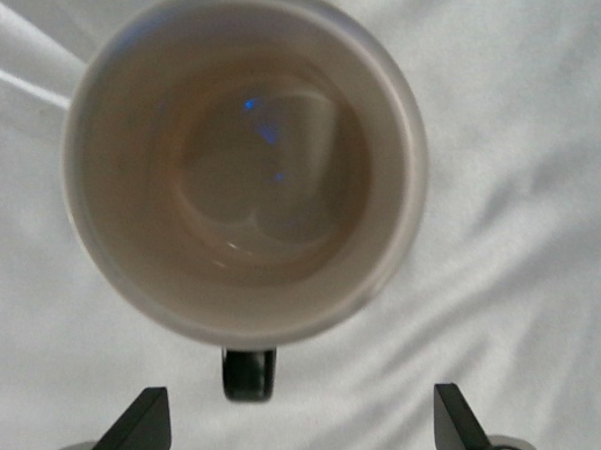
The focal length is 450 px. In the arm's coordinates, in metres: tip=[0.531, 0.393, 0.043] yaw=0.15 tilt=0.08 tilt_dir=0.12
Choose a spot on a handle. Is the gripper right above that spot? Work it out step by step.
Handle: pixel (248, 376)
Spot straight below the gripper: (299, 343)
Error right in the image: about -0.019 m
Error up in the image: about 0.007 m (measured in the arm's xy plane; from this camera angle, the point appears below the landing spot)
Image right, in the arm's axes = (cos(yaw), sin(yaw)) = (cos(0.15), sin(0.15)) = (0.989, 0.149)
Image up, in the arm's axes = (-sin(yaw), cos(yaw)) = (-0.149, 0.989)
Move = error right * image right + error up * image up = -0.019 * (0.989, 0.149) + 0.007 * (-0.149, 0.989) = (-0.020, 0.004) m
Target = tip + move = (0.531, 0.393) + (-0.020, 0.004) = (0.511, 0.397) m
Length of the move = sqrt((-0.020)^2 + 0.004^2) = 0.02040 m
Lined up (within 0.02 m)? 0.02040 >= 0.02, so no
